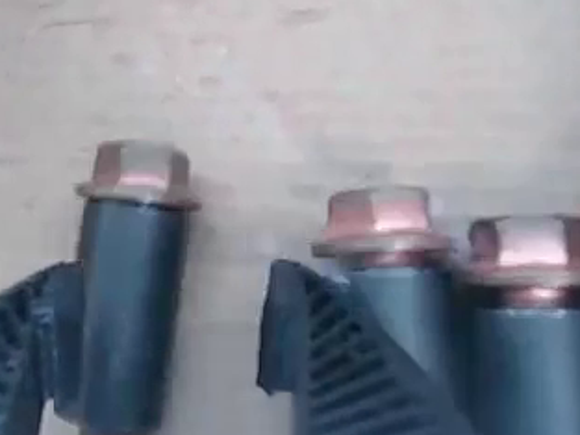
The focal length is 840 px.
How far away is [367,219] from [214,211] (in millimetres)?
38

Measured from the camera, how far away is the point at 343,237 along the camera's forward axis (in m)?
0.14

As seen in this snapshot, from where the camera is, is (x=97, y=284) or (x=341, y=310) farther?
(x=97, y=284)

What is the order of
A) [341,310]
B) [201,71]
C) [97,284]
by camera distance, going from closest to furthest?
[341,310]
[97,284]
[201,71]

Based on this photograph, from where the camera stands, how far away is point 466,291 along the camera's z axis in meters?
0.14

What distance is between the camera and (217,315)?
16.1 cm

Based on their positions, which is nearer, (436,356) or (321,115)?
(436,356)

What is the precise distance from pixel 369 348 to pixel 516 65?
0.07 metres

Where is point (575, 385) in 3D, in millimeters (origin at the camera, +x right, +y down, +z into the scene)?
(39, 23, 127)

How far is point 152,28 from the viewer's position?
6.75 inches

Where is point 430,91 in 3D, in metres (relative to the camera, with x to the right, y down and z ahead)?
(0.025, -0.023, 0.155)

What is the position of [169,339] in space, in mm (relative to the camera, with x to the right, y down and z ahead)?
(-21, 22, 152)

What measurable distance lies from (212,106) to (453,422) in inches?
3.43

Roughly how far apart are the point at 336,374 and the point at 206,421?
0.06m

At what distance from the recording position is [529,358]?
5.02 inches

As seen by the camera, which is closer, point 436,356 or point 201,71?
point 436,356

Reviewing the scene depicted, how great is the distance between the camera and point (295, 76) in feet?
0.53

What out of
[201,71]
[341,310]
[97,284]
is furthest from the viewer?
[201,71]

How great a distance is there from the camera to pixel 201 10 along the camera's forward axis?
0.555 feet

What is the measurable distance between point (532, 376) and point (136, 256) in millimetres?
64

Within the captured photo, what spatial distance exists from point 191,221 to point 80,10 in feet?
0.18

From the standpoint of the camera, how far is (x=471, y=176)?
5.99 inches

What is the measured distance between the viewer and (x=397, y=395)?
0.10 meters
